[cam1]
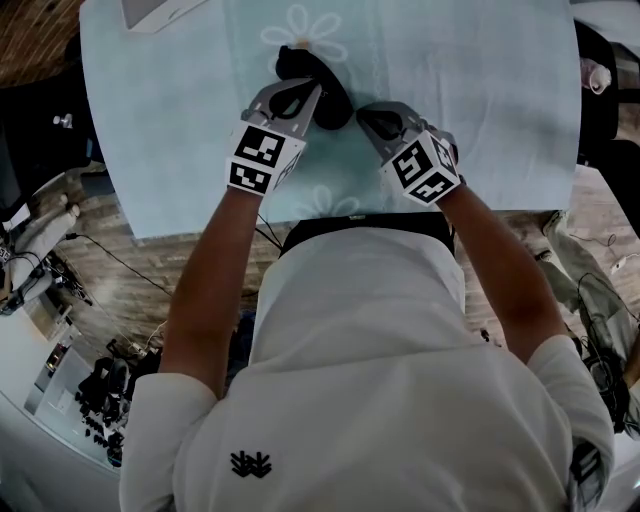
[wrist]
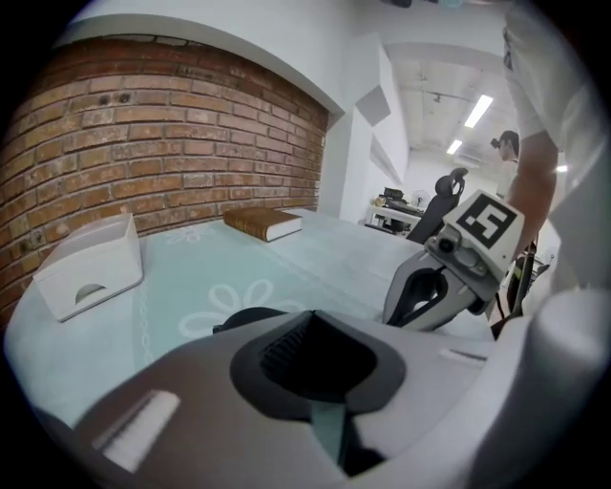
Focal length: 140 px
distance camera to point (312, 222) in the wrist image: 59.7cm
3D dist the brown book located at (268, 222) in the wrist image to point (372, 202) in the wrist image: 150.8cm
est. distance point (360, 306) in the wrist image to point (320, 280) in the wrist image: 8.2cm
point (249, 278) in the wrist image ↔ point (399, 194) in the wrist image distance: 231.6cm
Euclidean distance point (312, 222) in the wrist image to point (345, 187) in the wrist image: 47.0cm
